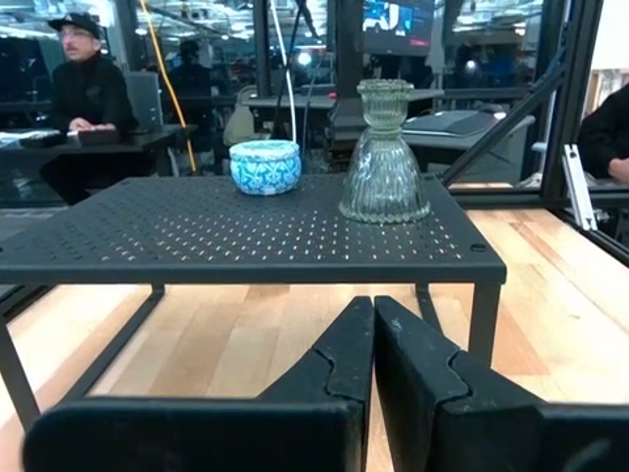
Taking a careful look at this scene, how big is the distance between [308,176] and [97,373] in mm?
265

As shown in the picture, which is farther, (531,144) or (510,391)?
(531,144)

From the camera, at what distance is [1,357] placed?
0.28 metres

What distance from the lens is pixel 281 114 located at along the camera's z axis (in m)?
1.38

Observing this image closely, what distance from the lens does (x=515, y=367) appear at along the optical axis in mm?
361

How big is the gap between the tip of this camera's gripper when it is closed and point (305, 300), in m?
0.38

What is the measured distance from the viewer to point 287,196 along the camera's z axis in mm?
378

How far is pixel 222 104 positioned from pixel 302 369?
3.41 meters

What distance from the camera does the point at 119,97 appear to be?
2196 mm

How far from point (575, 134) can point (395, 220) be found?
0.58 metres

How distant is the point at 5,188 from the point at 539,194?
13.333 ft

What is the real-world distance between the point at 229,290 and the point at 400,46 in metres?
1.24

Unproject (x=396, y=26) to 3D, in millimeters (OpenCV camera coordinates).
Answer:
(273, -696, 1403)

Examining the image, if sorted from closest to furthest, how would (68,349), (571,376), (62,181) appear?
1. (571,376)
2. (68,349)
3. (62,181)

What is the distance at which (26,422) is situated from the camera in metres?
0.31

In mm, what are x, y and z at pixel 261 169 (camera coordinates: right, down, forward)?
(-46, -58, 374)

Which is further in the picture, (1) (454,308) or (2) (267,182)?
(1) (454,308)

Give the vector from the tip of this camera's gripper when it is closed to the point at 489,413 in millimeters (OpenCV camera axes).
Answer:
(4, -2, -66)

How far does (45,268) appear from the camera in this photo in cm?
25.5

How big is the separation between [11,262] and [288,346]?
23.4cm

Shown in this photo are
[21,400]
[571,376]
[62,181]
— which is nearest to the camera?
[21,400]

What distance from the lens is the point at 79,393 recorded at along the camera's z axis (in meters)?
0.35

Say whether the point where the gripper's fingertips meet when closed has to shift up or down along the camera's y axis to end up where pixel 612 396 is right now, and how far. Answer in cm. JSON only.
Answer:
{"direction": "down", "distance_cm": 10.7}

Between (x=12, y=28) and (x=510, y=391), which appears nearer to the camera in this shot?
(x=510, y=391)

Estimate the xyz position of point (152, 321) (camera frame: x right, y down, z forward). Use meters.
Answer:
(-0.172, 0.091, 0.456)

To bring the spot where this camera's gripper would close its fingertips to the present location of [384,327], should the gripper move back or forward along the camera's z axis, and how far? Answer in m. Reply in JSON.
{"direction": "back", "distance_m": 0.023}

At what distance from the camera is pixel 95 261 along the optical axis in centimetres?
26.2
